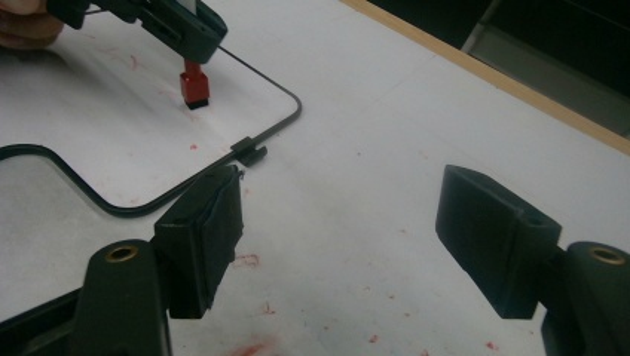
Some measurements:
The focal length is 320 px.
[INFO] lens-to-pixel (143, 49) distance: 0.263 metres.
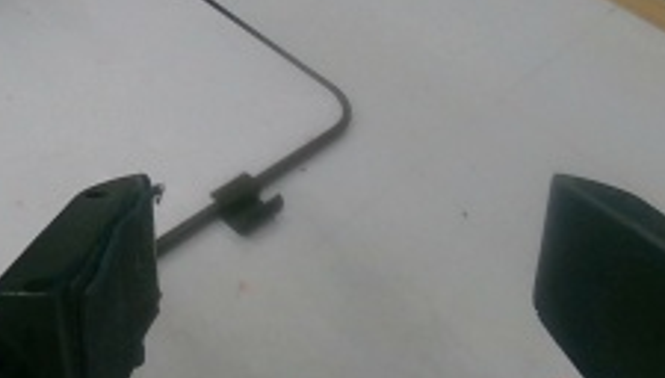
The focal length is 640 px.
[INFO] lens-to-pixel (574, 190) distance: 0.094 metres.
